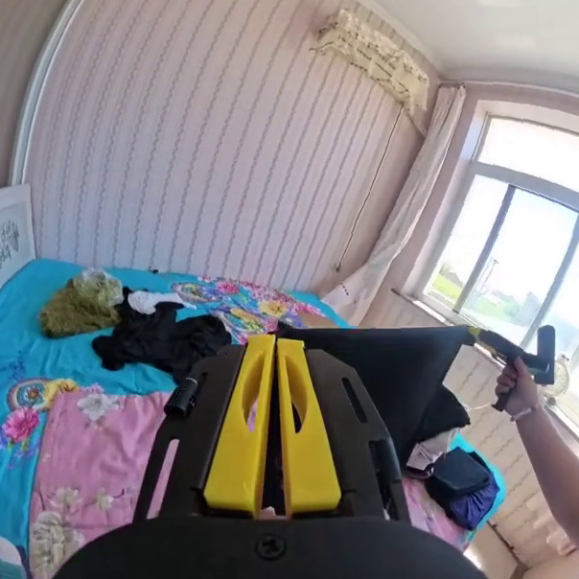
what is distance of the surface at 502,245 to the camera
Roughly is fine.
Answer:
Roughly 188 centimeters.
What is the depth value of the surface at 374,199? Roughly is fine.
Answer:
Roughly 247 centimeters.
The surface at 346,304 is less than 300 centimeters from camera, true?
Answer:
Yep.
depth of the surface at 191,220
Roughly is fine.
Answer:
Roughly 189 centimeters.
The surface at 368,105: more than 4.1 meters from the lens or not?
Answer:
Nope.
